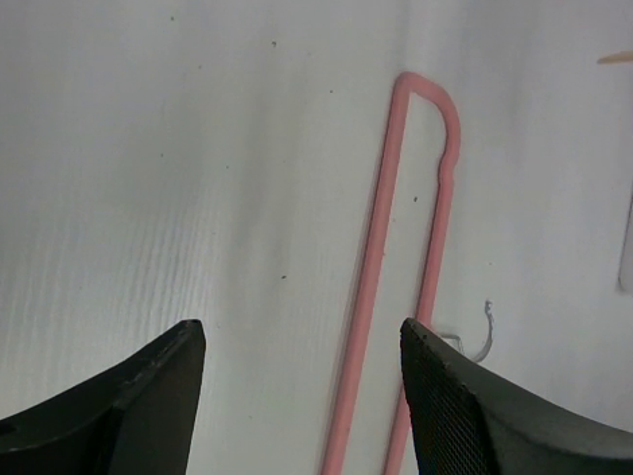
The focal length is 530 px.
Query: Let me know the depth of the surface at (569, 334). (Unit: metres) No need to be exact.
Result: 0.51 m
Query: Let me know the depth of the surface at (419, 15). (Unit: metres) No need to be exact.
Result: 0.36 m
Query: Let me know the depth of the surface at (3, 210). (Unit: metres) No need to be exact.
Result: 0.22 m
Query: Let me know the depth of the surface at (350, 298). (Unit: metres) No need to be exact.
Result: 0.34 m
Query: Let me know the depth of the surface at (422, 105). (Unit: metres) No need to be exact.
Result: 0.37 m
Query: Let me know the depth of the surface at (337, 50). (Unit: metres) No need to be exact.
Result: 0.32 m
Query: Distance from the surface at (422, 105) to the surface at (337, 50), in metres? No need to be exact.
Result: 0.08 m
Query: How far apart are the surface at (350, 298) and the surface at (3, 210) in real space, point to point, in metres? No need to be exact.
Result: 0.20 m
